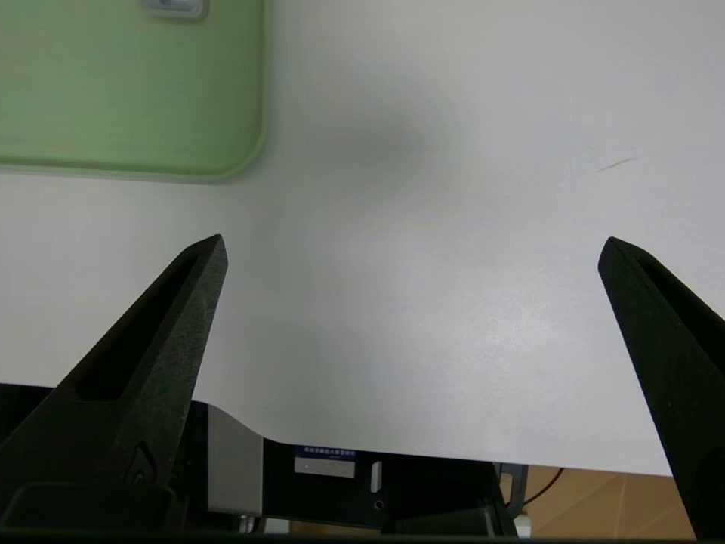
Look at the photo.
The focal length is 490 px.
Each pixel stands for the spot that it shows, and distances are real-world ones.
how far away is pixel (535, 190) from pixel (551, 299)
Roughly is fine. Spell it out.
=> six centimetres
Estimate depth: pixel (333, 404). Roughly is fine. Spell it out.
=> thirty-one centimetres
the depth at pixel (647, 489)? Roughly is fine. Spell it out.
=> one hundred nine centimetres
